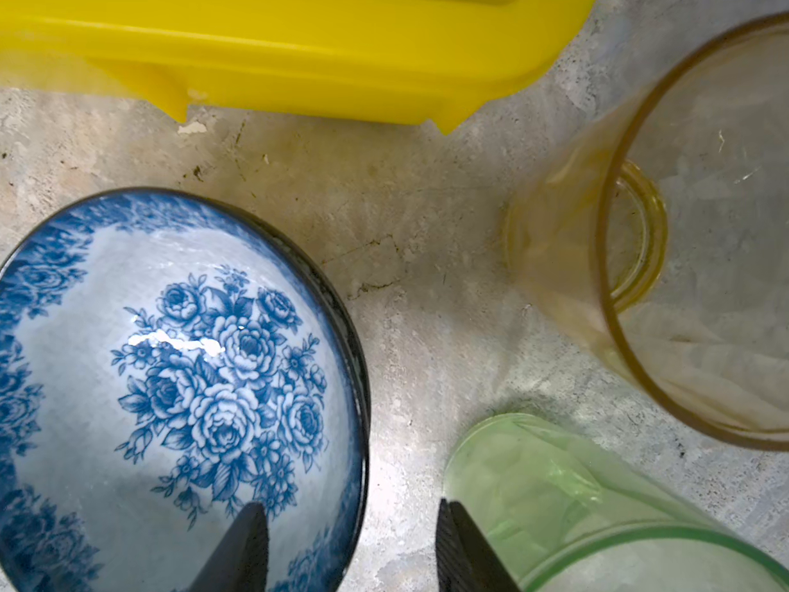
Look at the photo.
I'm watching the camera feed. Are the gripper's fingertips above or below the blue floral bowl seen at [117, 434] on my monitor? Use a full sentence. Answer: In the camera image, the gripper's fingertips are below the blue floral bowl seen at [117, 434].
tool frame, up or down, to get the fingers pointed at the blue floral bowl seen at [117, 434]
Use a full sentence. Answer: In the gripper frame, the vertical direction toward the blue floral bowl seen at [117, 434] is down.
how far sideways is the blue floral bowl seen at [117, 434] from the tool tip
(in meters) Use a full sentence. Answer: The horizontal offset in the image from the tool tip to the blue floral bowl seen at [117, 434] is 0.079 meters left.
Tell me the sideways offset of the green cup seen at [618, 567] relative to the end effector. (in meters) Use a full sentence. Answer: The sideways correction needed to align the end effector with the green cup seen at [618, 567] is 0.059 meters right.
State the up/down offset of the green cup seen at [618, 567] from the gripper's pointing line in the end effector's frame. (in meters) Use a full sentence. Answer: In tool coordinates, the vertical delta from the gripper's pointing axis to the green cup seen at [618, 567] is 0.007 meters down.
